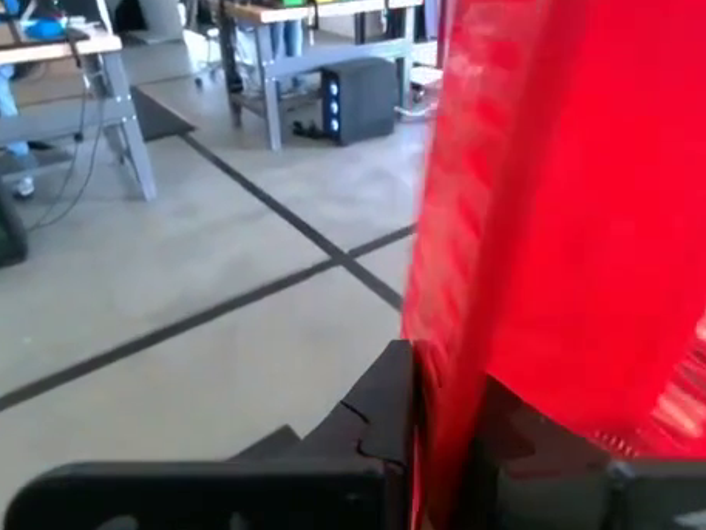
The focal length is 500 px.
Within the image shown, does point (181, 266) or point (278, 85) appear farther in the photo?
point (278, 85)

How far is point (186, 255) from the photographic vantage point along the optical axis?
7.869 feet

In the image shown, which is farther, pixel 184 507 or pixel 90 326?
pixel 90 326

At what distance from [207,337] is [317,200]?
1174 millimetres

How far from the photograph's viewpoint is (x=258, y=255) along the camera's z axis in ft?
7.853

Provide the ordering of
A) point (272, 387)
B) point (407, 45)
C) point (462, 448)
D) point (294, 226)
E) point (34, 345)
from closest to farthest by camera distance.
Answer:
point (462, 448), point (272, 387), point (34, 345), point (294, 226), point (407, 45)

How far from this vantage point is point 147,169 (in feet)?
9.276

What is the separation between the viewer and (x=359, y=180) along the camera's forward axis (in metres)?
3.070

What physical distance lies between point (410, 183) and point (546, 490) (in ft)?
10.010

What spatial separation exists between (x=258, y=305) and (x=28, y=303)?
3.187 ft

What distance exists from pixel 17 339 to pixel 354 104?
239.8 cm

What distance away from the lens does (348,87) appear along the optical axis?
3.319 meters

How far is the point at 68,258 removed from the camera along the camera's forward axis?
239.5 cm

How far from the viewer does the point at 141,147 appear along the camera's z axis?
2.749 m

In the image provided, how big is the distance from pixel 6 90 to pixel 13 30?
1.988ft

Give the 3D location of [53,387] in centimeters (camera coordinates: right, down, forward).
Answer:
(-103.3, 42.1, 173.3)

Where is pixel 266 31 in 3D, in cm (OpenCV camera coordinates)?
(-51.8, -139.9, 303.3)

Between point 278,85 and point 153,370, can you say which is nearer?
point 153,370

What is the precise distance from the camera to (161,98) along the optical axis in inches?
172.57

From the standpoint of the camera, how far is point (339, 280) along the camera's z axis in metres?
2.230

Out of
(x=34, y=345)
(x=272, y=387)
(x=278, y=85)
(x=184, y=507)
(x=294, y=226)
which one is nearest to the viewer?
(x=184, y=507)

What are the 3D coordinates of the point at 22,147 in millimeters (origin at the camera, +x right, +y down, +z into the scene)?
(-1850, -657, 2845)

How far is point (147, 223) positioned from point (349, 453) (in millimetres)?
2835
